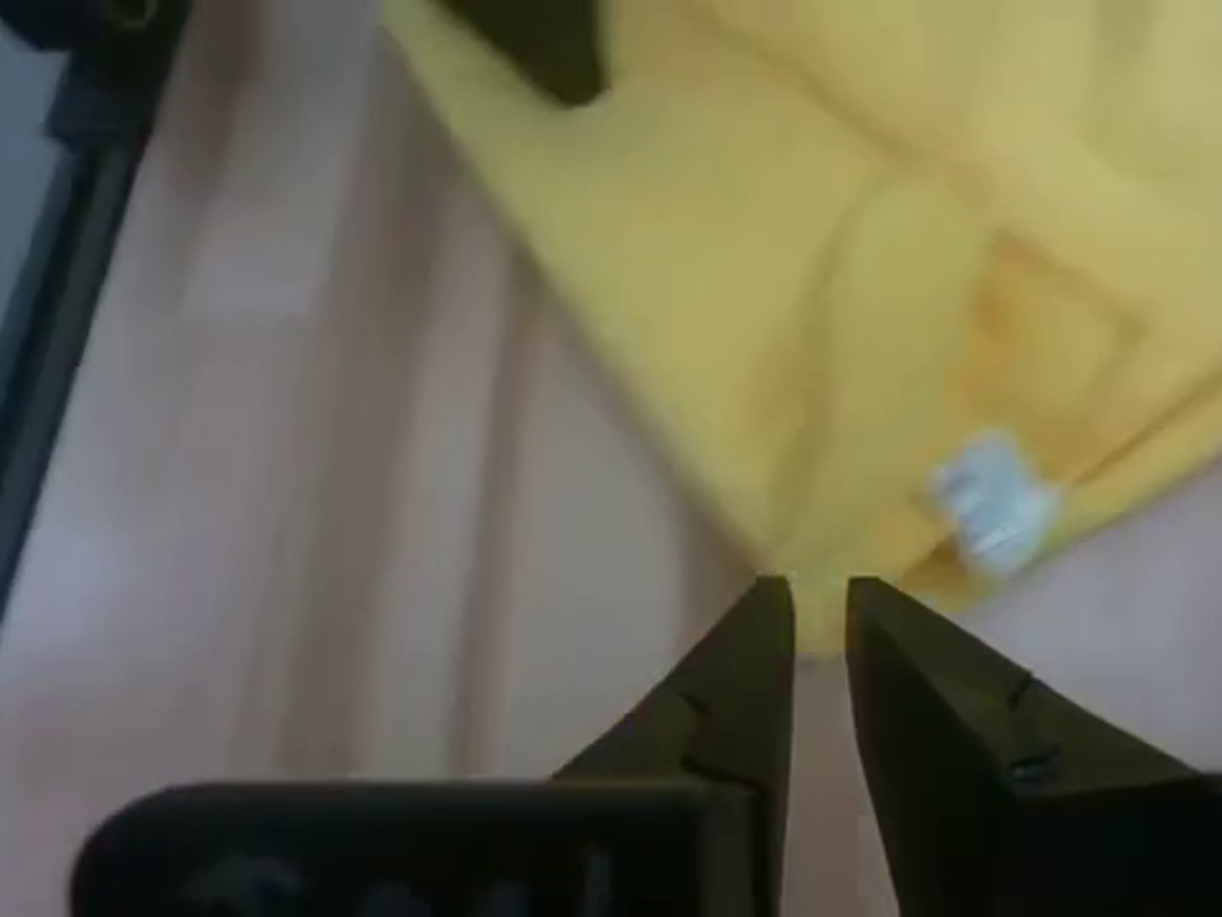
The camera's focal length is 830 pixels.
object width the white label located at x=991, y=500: 0.9 in
